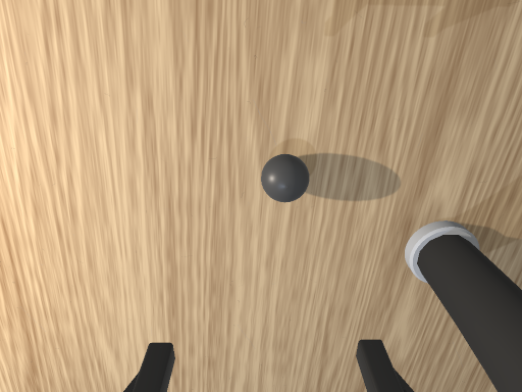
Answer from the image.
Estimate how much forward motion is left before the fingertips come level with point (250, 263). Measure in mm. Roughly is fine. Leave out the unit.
283
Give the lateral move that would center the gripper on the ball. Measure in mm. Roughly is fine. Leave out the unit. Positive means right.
+27
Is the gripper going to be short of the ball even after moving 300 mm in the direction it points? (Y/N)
N
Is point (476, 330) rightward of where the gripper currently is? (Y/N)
Y
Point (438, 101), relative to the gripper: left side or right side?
right
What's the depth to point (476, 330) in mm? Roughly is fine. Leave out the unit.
292
